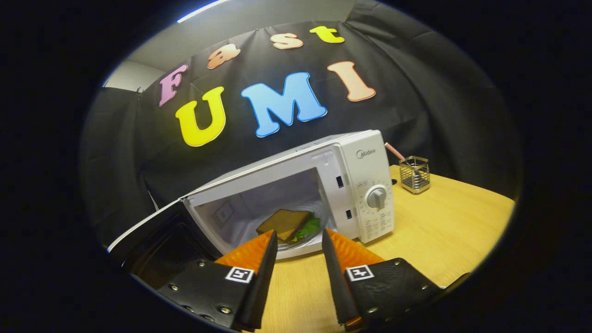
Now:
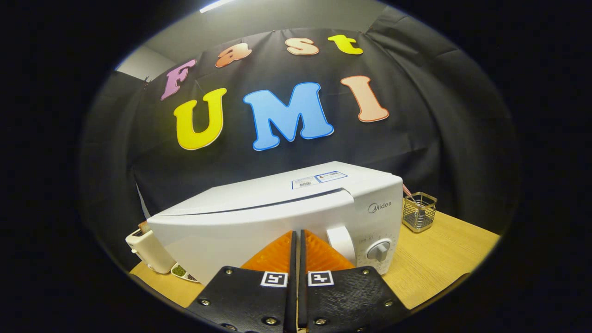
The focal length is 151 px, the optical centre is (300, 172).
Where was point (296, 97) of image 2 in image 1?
[288, 86]
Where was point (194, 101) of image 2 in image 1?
[194, 102]
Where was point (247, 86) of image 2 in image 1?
[242, 82]
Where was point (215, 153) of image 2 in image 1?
[221, 147]
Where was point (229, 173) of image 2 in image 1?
[238, 161]
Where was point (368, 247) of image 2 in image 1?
[366, 193]
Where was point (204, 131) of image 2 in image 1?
[209, 127]
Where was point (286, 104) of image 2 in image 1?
[281, 93]
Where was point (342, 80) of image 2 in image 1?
[328, 67]
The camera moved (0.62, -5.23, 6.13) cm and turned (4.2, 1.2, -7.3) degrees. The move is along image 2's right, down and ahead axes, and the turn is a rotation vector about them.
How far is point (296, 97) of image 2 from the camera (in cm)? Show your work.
In image 1: (288, 86)
Lens distortion: too large to triangulate
Estimated depth ~ 58.6 cm
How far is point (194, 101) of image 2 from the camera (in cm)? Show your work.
In image 1: (194, 102)
Lens distortion: too large to triangulate
Estimated depth ~ 55.1 cm
